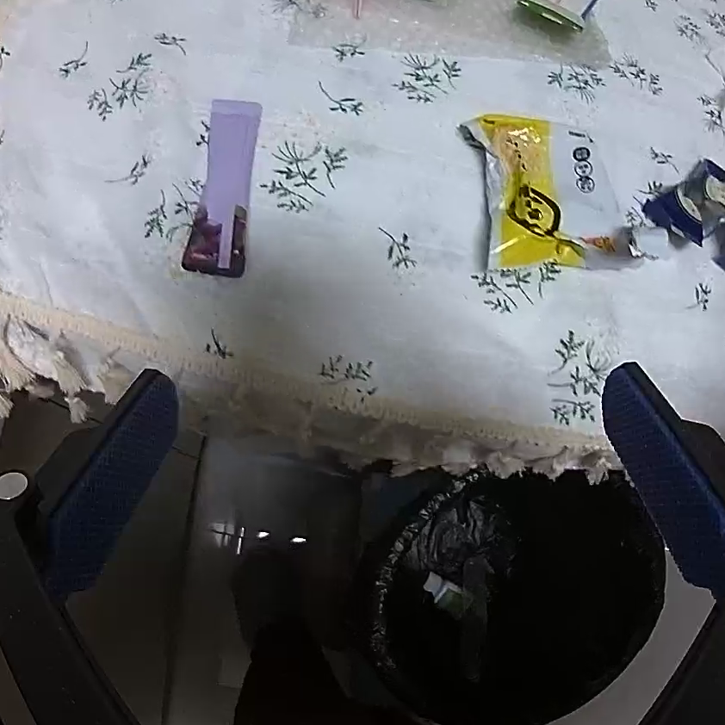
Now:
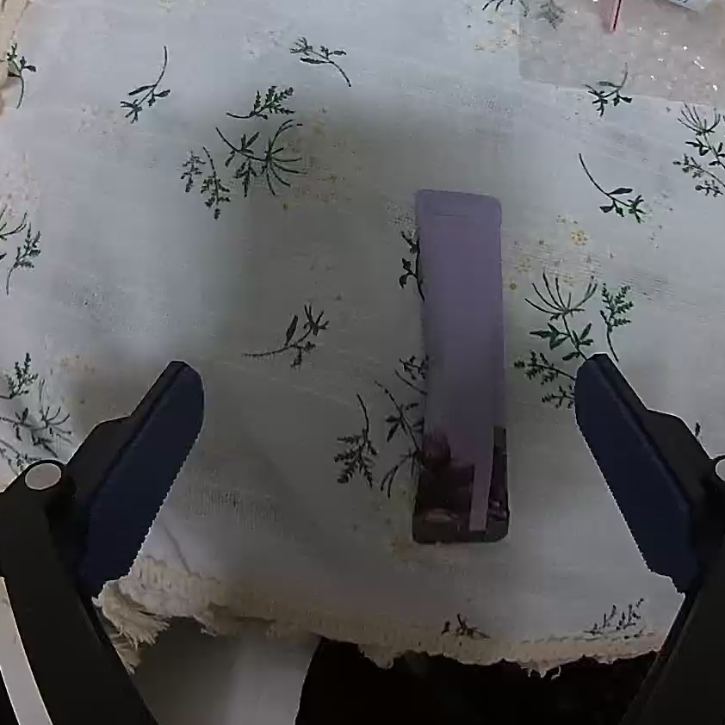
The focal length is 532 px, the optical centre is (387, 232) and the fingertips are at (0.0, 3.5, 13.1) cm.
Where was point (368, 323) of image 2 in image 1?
[175, 162]
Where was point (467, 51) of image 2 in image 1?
[256, 33]
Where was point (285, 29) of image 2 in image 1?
[153, 28]
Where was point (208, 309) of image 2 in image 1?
[91, 162]
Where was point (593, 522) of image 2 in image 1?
[306, 278]
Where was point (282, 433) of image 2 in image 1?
[119, 216]
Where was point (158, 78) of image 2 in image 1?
[80, 56]
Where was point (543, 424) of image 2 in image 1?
[276, 218]
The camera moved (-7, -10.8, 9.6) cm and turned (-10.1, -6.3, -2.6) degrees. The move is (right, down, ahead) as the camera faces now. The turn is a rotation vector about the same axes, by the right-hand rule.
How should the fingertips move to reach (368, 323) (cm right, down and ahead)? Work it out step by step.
Same point in image 1: (175, 162)
Lens distortion: small
Corrected for the turn = (175, 162) rotated by (10.1, 6.3, 2.6) degrees = (239, 59)
Disparity in y = 59 − 323 = -264 px
Pixels from centre = 59 − 232 = -173 px
Depth = (focal length × move down − pixels from centre × move ahead) ÷ disparity = (532 × (-10.8) − (-173) × 9.6) ÷ (-264) = (-5745.6 − (-1660.8)) ÷ (-264) = -4084.8 ÷ (-264) = 15.5 cm
Right of the camera = (x − centre x) × depth ÷ focal length = (368 − 387) × 15.5 ÷ 532 = -0.6 cm
Down from the camera = (y − centre y) × depth ÷ focal length = (323 − 232) × 15.5 ÷ 532 = 2.7 cm
Offset = (right, down, depth) − fingertips = (-0.6, 2.7, 15.5) − (0.0, 3.5, 13.1) = (-0.6, -0.8, 2.4) cm
Is that point where the fingertips would close? no
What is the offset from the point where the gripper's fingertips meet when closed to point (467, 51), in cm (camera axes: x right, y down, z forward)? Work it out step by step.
Same point in image 1: (256, 33)
Lens distortion: too large to triangulate
Estimated depth ≈ 18.4 cm
Right of the camera ≈ 2.9 cm
Down from the camera ≈ -6.6 cm
Offset = (right, down, depth) − fingertips = (2.9, -6.6, 18.4) − (0.0, 3.5, 13.1) = (2.9, -10.1, 5.3) cm
Is that point where the fingertips would close? no
